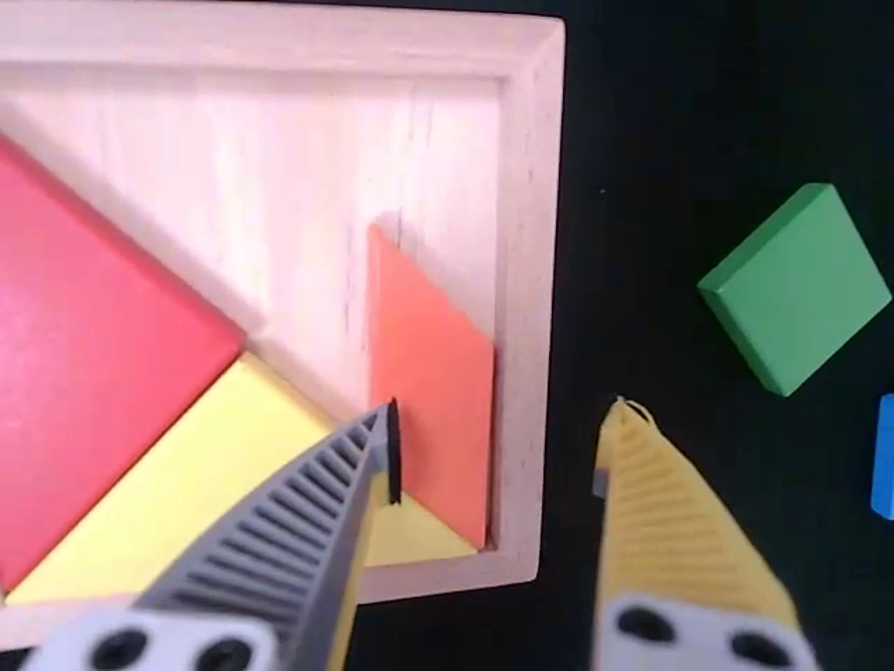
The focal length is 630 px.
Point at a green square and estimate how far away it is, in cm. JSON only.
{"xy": [796, 287], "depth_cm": 14.3}
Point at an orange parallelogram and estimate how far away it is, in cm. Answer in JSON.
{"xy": [433, 406], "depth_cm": 13.9}
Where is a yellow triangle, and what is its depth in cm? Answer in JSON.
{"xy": [210, 491], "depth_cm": 13.2}
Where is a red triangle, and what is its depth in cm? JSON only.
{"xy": [97, 406], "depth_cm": 12.3}
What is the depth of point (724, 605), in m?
0.079
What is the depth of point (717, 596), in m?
0.080
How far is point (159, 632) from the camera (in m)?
0.071
